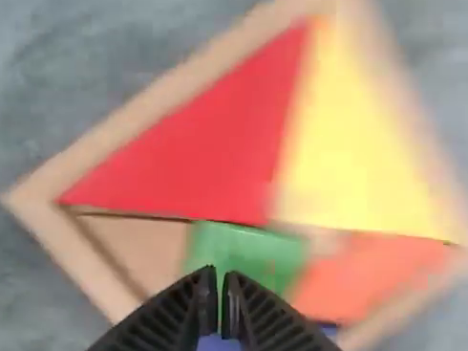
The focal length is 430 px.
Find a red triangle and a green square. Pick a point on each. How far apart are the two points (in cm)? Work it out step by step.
Red triangle: pixel (202, 164), depth ~ 13.7 cm
Green square: pixel (270, 256), depth ~ 14.5 cm
Gap across the image ~ 3.7 cm
Depth gap = 14.5 - 13.7 = 0.8 cm
Total distance = sqrt(gap across the image**2 + depth gap**2) = sqrt(3.7**2 + 0.8**2) = 3.8 cm
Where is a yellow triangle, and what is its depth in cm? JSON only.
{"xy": [350, 175], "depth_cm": 14.7}
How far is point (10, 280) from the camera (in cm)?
14.3
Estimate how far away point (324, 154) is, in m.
0.143
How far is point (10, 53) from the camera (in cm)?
12.6
